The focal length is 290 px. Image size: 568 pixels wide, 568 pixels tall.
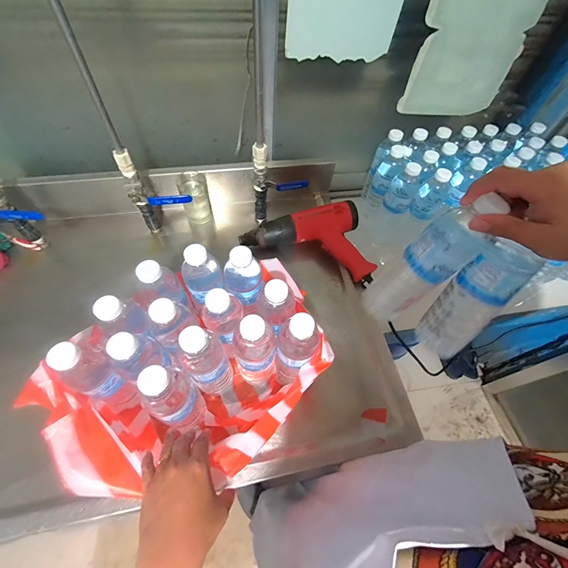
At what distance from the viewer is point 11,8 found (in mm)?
610

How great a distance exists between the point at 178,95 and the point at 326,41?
1.037ft

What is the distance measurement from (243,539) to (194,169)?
4.060ft

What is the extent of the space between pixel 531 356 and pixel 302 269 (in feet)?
3.737

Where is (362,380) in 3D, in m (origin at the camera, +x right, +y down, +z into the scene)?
(0.147, 0.179, 0.541)

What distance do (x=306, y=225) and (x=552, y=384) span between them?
1684mm

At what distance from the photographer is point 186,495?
28.9 cm

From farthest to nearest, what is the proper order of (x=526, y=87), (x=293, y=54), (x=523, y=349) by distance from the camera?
(x=523, y=349)
(x=526, y=87)
(x=293, y=54)

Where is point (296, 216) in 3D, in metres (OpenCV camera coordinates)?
(0.028, -0.149, 0.645)

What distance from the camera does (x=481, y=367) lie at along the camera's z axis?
1.446 meters

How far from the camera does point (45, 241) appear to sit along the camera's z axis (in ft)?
2.169

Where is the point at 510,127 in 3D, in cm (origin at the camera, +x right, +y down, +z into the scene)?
(54.3, -37.6, 69.9)

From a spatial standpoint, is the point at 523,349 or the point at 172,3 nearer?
the point at 172,3

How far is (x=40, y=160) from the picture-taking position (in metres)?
0.667

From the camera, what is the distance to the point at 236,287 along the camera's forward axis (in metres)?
0.460

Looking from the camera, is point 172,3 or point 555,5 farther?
point 555,5

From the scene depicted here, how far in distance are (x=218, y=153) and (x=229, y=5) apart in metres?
0.300

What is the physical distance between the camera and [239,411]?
480 mm

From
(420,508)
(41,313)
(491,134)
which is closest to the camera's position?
(420,508)

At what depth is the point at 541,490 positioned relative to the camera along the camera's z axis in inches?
8.55

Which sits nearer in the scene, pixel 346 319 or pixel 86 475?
pixel 86 475

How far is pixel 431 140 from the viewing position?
2.302 ft

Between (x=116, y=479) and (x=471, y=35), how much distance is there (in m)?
0.938
